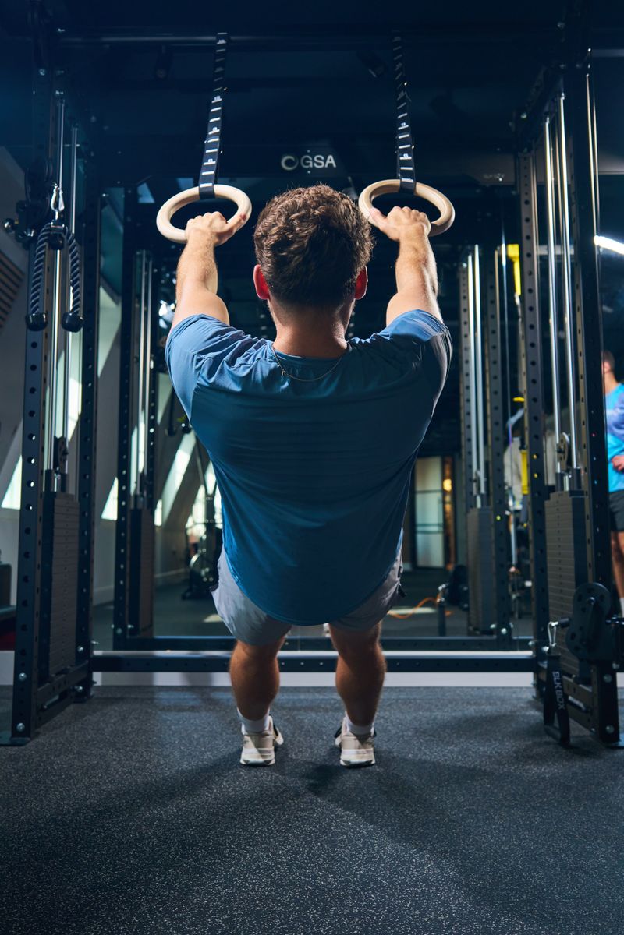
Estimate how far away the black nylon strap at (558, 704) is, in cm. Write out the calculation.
Opposite edges: (551, 652), (559, 743)
Physical size ≈ 30.4 cm
Size in the image = √((559 − 551)² + (743 − 652)²) = 91 px
Focal length ≈ 720 px
Depth = focal length × physical size / size in the image = 720 × 30.4 / 91 = 240.5 cm
